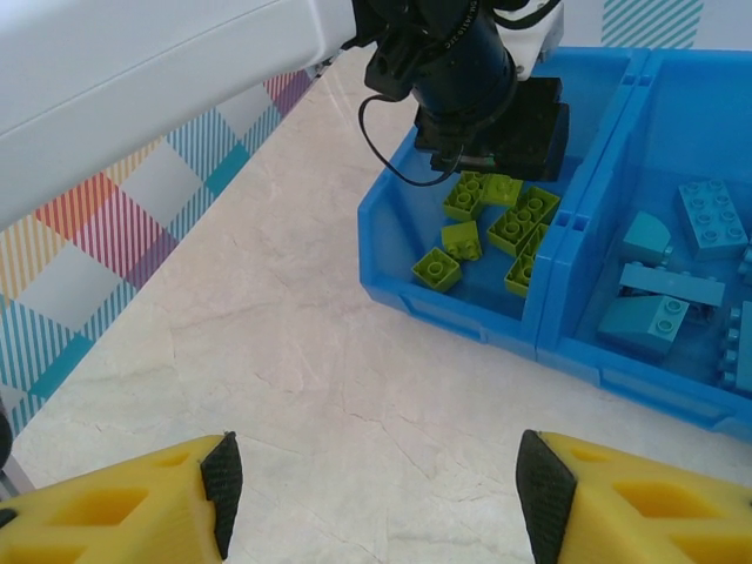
would 6.7 inches of forward travel leave the gripper short of the blue lego at (709,216)
True or false?
true
would 6.3 inches of forward travel leave the gripper short of the blue brick at (640,281)
True or false?
true
left or right for the blue lego at (709,216)
right
Sideways adjustment for the blue brick at (640,281)?
right 7.7 inches
